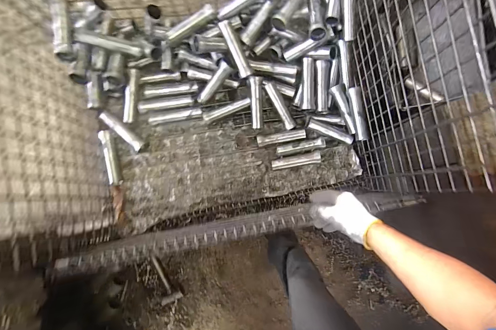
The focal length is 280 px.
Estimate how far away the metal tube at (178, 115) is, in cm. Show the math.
Endpoints: (148, 120), (202, 111)
True size ≈ 20.8 cm
Size in the image = √((202 − 148)² + (120 − 111)²) = 55 px
Distance = focal length × true size ÷ size in the image = 280 × 20.8 ÷ 55 = 105.9 cm
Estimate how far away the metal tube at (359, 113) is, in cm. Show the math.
Endpoints: (353, 87), (362, 141)
True size ≈ 19.9 cm
Size in the image = √((362 − 353)² + (141 − 87)²) = 55 px
Distance = focal length × true size ÷ size in the image = 280 × 19.9 ÷ 55 = 101.3 cm
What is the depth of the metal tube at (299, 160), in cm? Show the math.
Endpoints: (271, 164), (321, 156)
True size ≈ 19.5 cm
Size in the image = √((321 − 271)² + (164 − 156)²) = 51 px
Distance = focal length × true size ÷ size in the image = 280 × 19.5 ÷ 51 = 107.1 cm
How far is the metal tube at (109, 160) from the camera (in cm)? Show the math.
Endpoints: (104, 130), (117, 185)
True size ≈ 20.5 cm
Size in the image = √((117 − 104)² + (185 − 130)²) = 57 px
Distance = focal length × true size ÷ size in the image = 280 × 20.5 ÷ 57 = 100.7 cm
